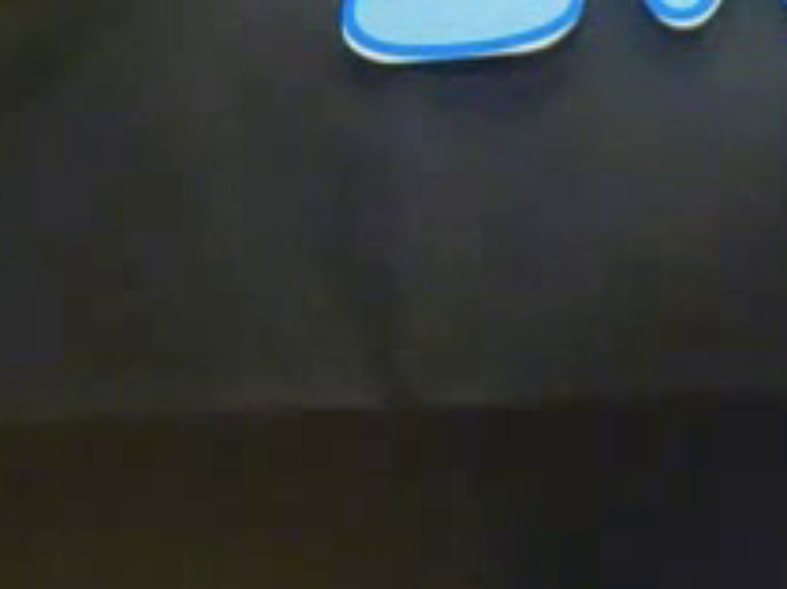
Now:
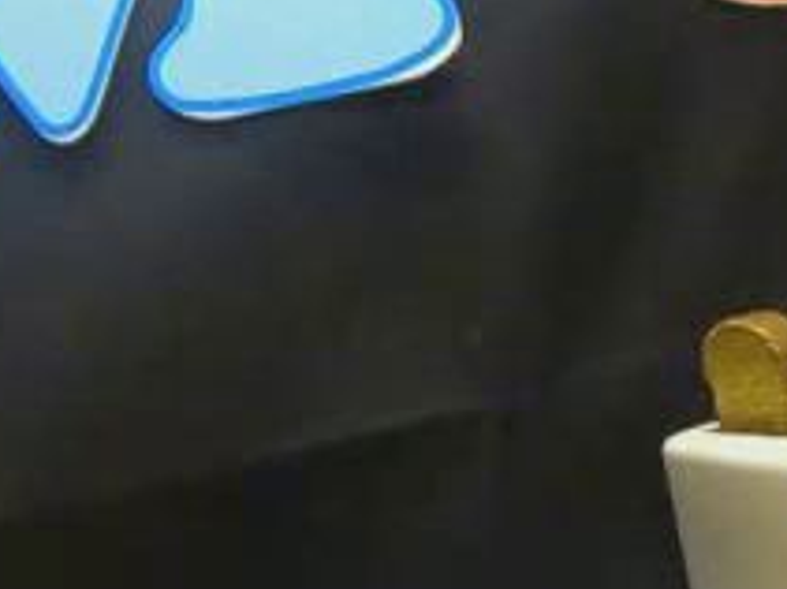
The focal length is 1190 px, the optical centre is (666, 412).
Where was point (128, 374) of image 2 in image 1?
[707, 278]
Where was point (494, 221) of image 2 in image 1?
out of view
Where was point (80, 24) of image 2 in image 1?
out of view
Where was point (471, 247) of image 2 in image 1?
out of view
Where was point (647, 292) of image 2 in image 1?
out of view
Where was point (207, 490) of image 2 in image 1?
[763, 410]
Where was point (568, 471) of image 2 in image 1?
out of view
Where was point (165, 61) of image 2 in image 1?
out of view
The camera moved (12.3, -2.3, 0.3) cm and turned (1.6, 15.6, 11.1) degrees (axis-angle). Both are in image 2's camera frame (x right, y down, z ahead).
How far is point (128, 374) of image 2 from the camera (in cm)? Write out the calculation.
Match in image 1: (707, 278)
Lens distortion: too large to triangulate
Depth ~ 55.4 cm
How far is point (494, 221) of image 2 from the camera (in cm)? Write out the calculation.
Match in image 1: out of view, so can't triangulate
Depth ~ 60.0 cm
